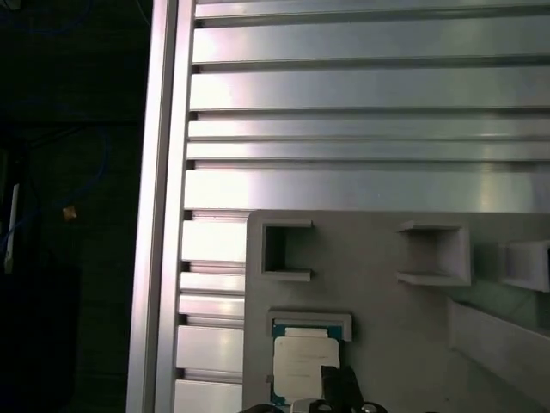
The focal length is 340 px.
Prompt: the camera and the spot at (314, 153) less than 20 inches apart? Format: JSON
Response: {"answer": true}

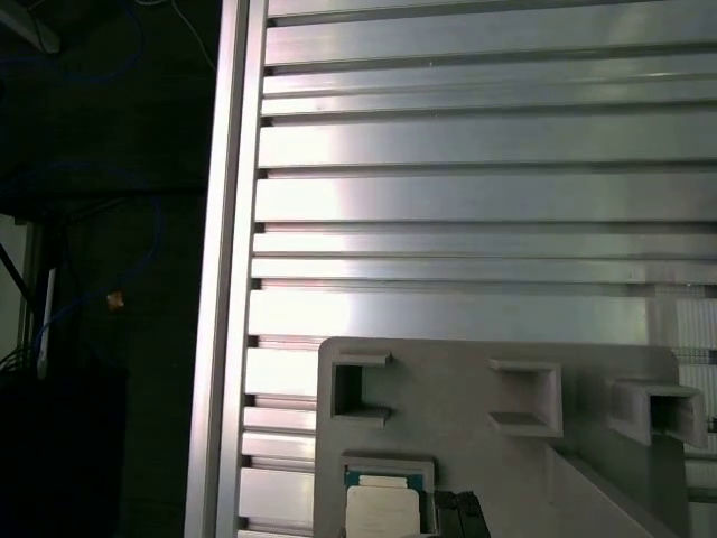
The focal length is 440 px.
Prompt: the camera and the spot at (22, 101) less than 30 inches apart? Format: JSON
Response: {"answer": false}

